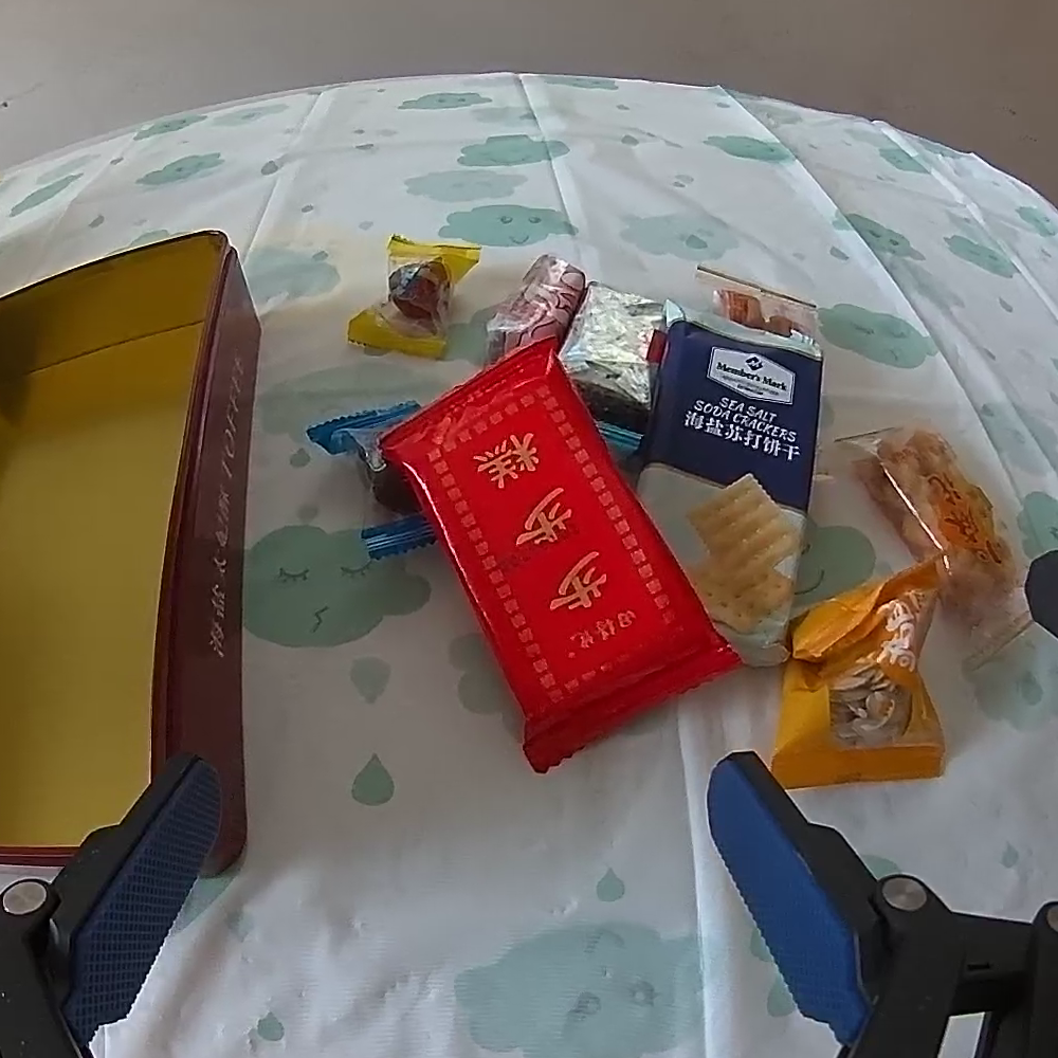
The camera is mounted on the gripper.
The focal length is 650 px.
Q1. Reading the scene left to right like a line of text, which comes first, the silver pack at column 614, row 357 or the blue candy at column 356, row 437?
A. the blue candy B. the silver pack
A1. A.

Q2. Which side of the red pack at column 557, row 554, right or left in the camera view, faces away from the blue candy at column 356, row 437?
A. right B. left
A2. A.

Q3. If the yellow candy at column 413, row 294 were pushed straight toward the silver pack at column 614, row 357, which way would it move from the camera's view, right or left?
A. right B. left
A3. A.

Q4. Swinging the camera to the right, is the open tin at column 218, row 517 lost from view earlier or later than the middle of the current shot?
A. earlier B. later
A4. A.

